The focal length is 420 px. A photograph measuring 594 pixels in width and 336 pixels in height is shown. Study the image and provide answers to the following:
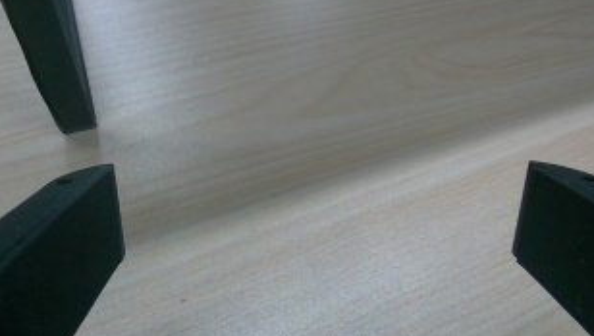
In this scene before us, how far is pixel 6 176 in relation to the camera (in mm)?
114

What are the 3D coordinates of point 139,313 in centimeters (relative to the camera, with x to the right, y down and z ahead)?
(-3.5, 3.2, 9.4)

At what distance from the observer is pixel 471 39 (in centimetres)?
19.3

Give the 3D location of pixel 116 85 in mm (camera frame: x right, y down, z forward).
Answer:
(-64, -29, 145)

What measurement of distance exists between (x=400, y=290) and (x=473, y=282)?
2.0 cm

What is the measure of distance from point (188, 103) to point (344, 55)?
0.227ft

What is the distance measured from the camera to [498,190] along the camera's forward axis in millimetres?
131

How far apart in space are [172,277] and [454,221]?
7.8 cm

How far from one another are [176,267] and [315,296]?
0.112 ft

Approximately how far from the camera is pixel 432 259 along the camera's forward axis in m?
0.112

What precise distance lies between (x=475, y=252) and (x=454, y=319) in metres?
0.022

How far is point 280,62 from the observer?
16.5 centimetres

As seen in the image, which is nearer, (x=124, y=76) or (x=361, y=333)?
(x=361, y=333)

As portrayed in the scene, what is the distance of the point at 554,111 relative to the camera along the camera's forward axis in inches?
6.38

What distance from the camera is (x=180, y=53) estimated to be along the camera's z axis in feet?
0.531

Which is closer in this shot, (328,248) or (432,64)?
(328,248)

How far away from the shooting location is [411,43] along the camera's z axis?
0.185 meters

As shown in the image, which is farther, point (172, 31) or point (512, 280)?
point (172, 31)

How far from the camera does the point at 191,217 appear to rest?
0.113m

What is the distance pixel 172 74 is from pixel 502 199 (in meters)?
0.120

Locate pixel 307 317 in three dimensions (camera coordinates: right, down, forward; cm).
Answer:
(0.2, 3.4, 9.8)
